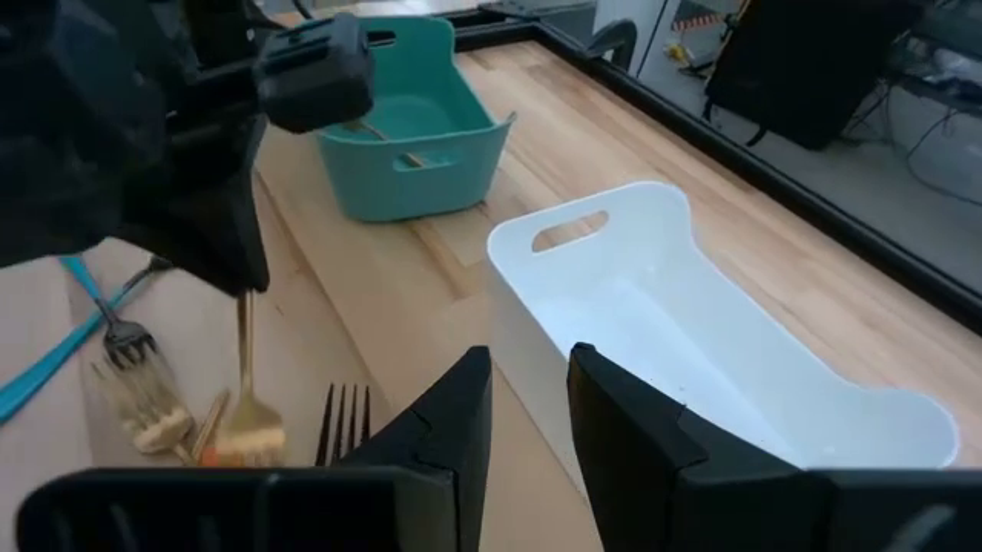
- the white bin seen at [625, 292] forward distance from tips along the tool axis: 23 centimetres
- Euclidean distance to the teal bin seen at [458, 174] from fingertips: 26 centimetres
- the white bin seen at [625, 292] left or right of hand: right
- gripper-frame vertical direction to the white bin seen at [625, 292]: down
